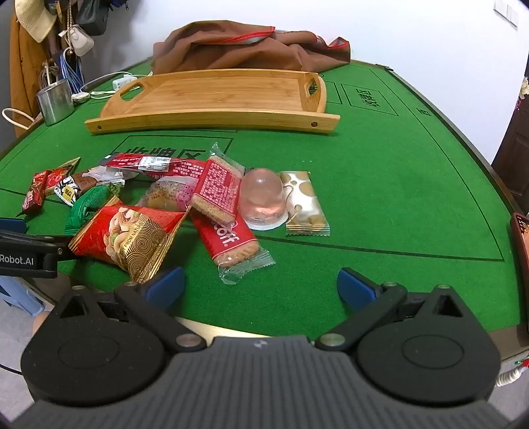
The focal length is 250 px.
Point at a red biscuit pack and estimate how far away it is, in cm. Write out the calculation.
Location: (234, 249)
Edges: (207, 250), (249, 229)
Size in the image = sqrt((249 - 207)^2 + (250 - 229)^2) = 47 px
Physical size: about 3.4 cm
Distance from the camera = focal length * physical size / size in the image = 250 * 3.4 / 47 = 18.1 cm
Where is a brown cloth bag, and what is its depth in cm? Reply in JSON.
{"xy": [201, 45], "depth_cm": 44.1}
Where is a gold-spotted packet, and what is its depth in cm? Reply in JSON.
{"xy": [307, 219], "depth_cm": 18.2}
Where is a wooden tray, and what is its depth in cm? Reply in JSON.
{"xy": [263, 99], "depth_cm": 36.9}
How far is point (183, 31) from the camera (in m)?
0.449
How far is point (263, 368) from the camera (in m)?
0.047
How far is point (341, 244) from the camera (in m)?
0.179
